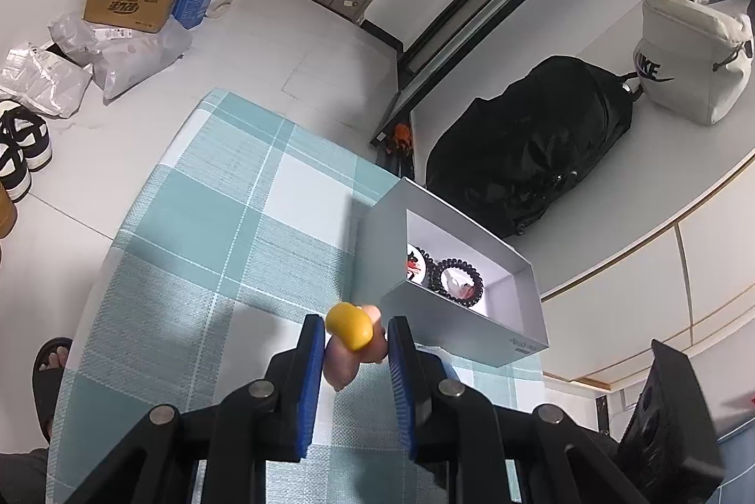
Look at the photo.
Looking at the yellow bead seen at 347,322, how wide is it?
1. 29 millimetres 2. 19 millimetres
2.
How much distance lies between the cardboard box seen at 494,332 and the yellow bead seen at 347,322, point to point?
1. 166 millimetres 2. 1361 millimetres 3. 335 millimetres 4. 675 millimetres
1.
